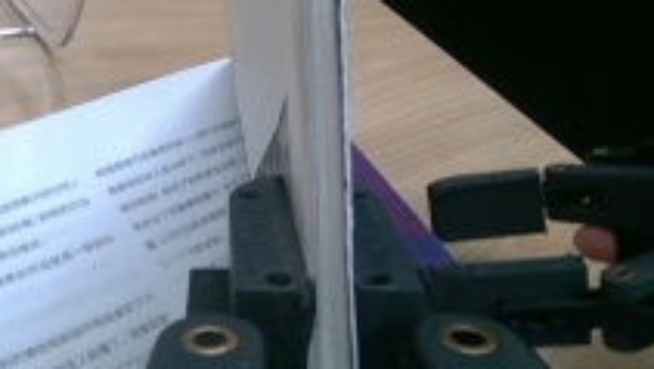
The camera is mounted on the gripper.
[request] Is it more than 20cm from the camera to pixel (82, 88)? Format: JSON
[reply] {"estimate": true}
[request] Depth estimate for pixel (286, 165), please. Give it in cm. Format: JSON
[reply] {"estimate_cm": 10.2}
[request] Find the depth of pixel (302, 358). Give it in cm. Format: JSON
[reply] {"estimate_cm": 8.0}
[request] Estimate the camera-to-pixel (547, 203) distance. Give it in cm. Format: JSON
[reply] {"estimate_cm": 25.8}
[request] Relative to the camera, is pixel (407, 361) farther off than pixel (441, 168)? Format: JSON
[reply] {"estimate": false}
